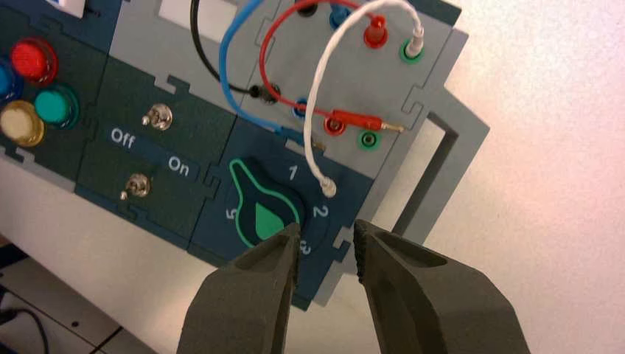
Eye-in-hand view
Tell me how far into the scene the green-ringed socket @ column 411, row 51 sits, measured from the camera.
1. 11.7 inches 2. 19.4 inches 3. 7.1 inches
3
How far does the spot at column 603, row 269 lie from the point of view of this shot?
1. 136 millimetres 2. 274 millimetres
2
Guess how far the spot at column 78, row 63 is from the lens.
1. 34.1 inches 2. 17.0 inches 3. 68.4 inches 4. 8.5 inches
4
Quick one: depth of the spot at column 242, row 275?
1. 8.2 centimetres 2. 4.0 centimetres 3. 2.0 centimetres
1
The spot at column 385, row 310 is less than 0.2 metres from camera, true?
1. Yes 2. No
1
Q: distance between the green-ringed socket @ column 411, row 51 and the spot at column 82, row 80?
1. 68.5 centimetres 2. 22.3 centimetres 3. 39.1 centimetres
2
